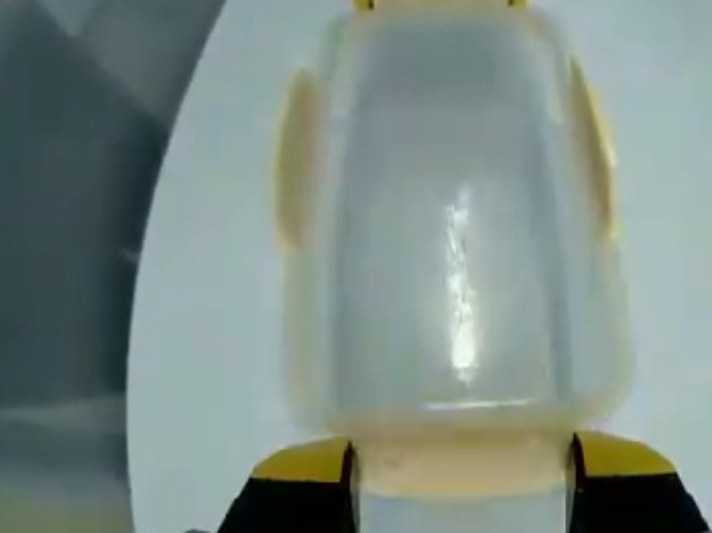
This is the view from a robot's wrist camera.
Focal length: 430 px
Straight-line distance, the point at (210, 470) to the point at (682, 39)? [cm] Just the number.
42.9

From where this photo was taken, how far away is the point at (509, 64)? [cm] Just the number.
18.1

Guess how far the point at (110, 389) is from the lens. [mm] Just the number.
255

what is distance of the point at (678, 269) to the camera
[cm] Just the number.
18.0

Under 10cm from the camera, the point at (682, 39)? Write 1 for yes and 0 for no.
0

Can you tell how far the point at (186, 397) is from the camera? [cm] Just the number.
22.9

